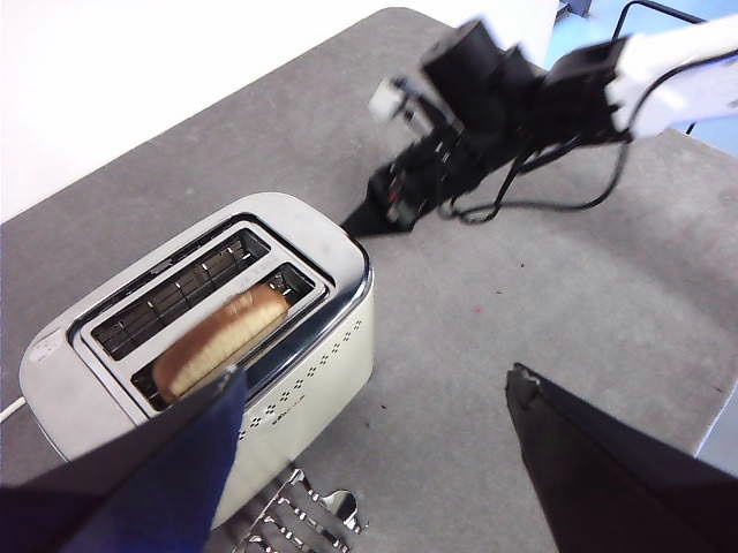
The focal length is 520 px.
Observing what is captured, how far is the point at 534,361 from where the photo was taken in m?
0.568

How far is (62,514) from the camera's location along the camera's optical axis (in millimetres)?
66

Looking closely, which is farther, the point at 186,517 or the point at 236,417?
the point at 236,417

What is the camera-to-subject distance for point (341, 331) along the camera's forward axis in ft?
1.322

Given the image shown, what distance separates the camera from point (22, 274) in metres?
0.631

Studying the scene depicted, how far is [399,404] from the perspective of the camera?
0.538m

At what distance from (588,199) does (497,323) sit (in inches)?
9.65

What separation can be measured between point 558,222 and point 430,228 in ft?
0.551

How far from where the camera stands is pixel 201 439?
103mm

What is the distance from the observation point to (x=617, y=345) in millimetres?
578

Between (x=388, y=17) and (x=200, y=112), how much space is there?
41.9 centimetres

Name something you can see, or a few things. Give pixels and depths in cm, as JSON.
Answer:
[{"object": "toaster", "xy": [329, 371], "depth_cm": 42.6}, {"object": "bread", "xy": [220, 339], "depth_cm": 34.1}]

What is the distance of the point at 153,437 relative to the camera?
93 millimetres

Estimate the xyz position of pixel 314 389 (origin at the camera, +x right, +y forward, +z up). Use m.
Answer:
(-0.051, 0.423, -0.091)

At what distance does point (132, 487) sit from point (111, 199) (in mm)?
715

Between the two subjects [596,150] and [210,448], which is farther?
[596,150]

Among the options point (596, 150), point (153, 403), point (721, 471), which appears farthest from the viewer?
point (596, 150)

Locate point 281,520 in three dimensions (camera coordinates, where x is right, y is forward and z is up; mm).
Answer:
(-86, 472, -218)
